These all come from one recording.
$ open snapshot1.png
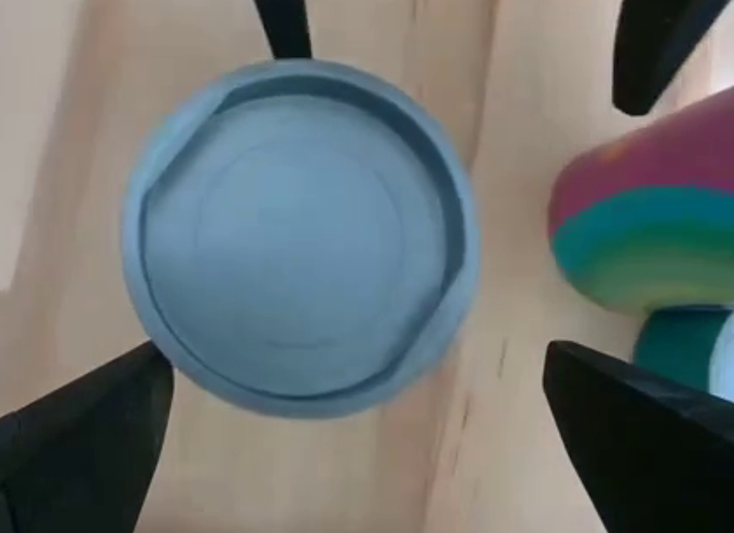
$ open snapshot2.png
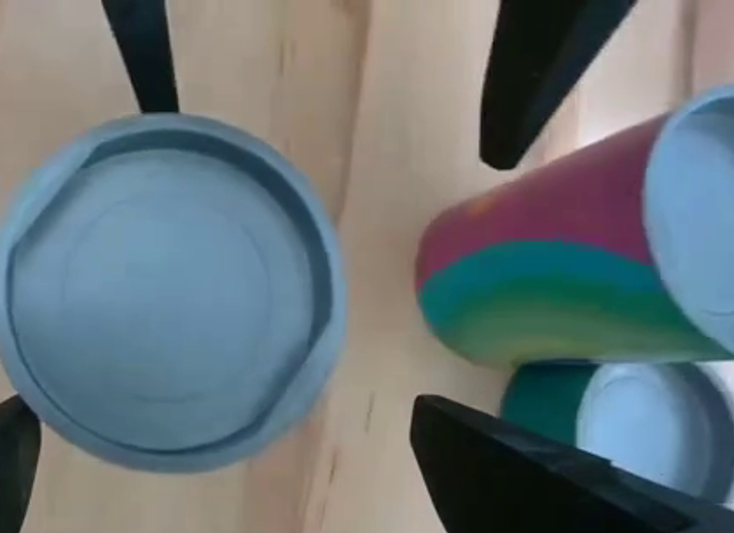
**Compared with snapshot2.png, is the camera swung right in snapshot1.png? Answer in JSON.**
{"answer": "no"}

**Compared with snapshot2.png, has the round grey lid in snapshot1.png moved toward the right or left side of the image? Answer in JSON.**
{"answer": "right"}

